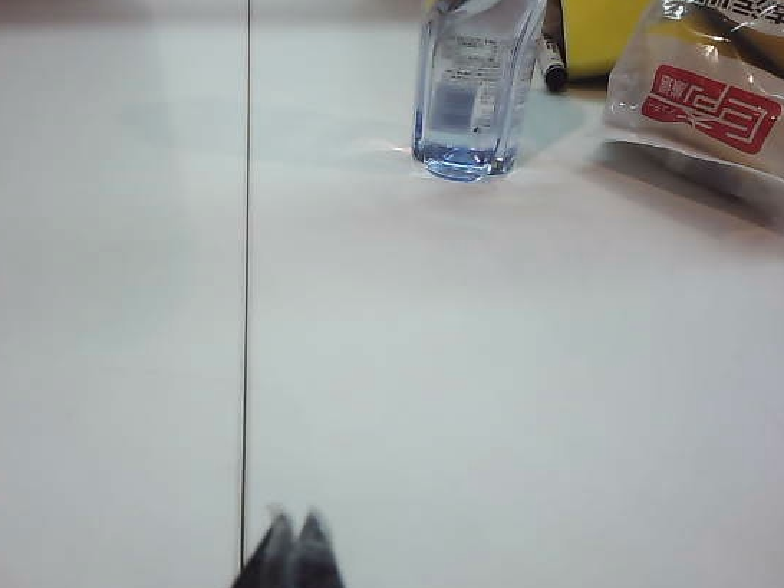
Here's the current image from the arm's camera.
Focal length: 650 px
Relative to the jaws, the side-to-side position of the snack bag seen at (x=711, y=79) is eighteen centimetres right.
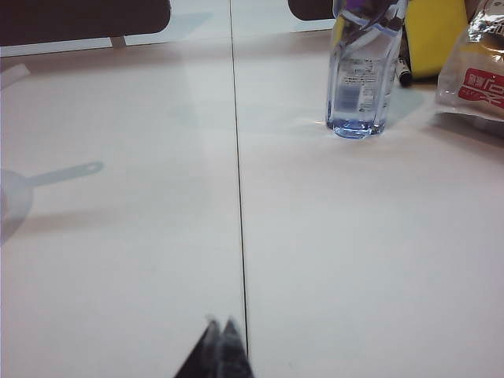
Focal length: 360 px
Relative to the jaws, the side-to-side position of the snack bag seen at (x=471, y=76) is twenty centimetres right.
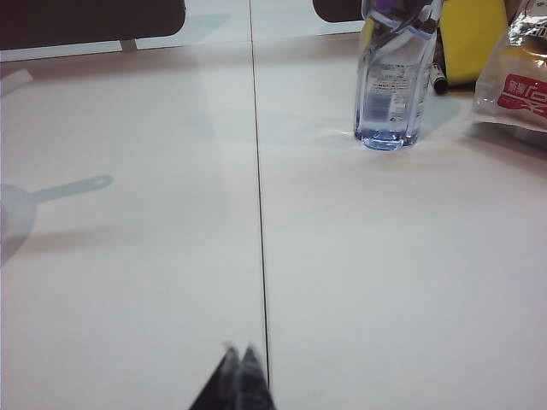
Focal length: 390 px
Relative to the jaws, the side-to-side position of the snack bag seen at (x=511, y=83) is twenty centimetres right.
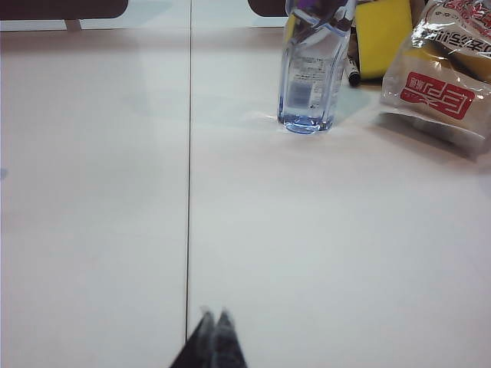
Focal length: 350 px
Relative to the jaws, the side-to-side position of the snack bag seen at (x=437, y=80) is seventeen centimetres right.
